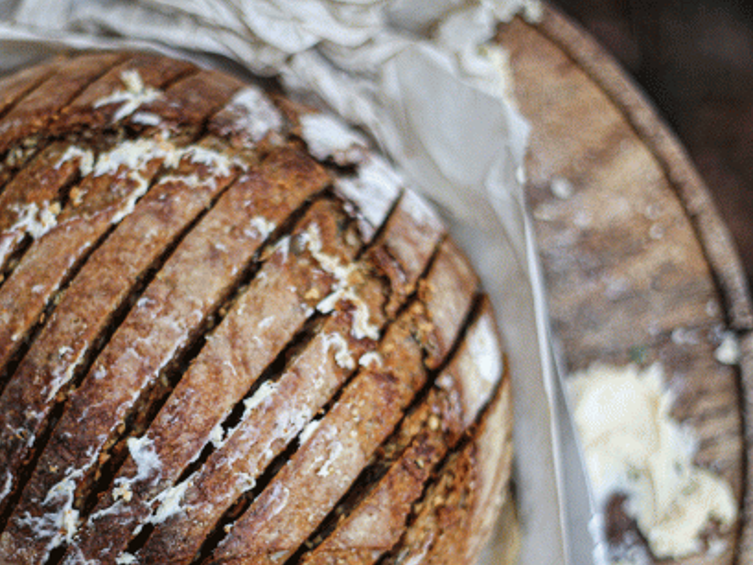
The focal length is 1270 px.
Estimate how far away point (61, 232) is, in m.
0.328
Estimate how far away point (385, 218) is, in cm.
34.8
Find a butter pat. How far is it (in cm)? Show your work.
Pixel: (647, 457)
Edge pixels: (591, 367), (700, 547)
Apparent span = √((700 − 591)² + (547 − 367)²) = 210 px
Real span ≈ 6.5 cm
Distance from the camera = focal length × real span / apparent span = 1270 × 6.5 / 210 = 39.3 cm
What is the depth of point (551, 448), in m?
0.367
